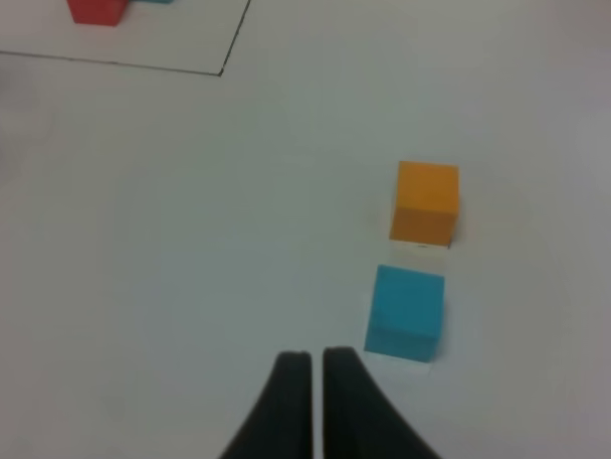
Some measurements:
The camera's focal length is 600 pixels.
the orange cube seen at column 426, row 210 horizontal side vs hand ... Right.
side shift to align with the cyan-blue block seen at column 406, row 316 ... 6.5 cm right.
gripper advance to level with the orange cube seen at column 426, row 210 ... 26.8 cm.
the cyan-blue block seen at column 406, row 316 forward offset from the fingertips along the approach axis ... 20.5 cm.
